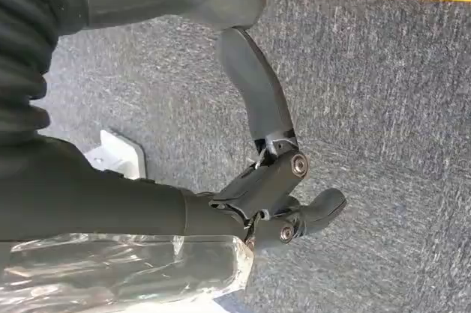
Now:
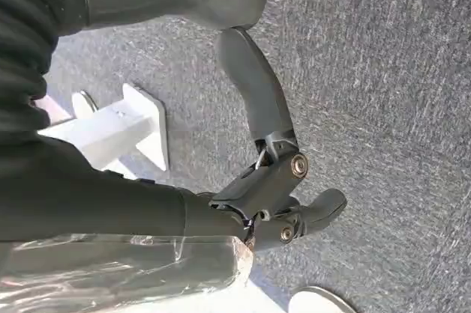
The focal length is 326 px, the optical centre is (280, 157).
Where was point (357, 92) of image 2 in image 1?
[327, 119]
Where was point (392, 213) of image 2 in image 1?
[374, 233]
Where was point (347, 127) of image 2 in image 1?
[322, 153]
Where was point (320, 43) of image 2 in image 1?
[289, 76]
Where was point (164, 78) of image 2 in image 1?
[142, 122]
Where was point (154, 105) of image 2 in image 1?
[133, 148]
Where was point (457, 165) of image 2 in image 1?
[428, 180]
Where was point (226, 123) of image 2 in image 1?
[205, 161]
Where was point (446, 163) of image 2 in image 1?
[418, 178]
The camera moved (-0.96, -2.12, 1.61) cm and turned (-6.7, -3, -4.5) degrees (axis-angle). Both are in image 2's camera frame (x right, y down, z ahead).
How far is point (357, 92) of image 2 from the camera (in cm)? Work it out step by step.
Match in image 1: (327, 119)
Lens distortion: small
With the camera's turn undone = (327, 119) rotated by (6.7, 3, 4.5) degrees = (350, 84)
Parallax in y = 84 − 92 = -8 px, too small to triangulate
Depth ≈ 67.8 cm
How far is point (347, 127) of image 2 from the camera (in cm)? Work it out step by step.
Match in image 1: (322, 153)
Lens distortion: small
With the camera's turn undone = (322, 153) rotated by (6.7, 3, 4.5) degrees = (342, 119)
Parallax in y = 119 − 127 = -8 px, too small to triangulate
Depth ≈ 72.6 cm
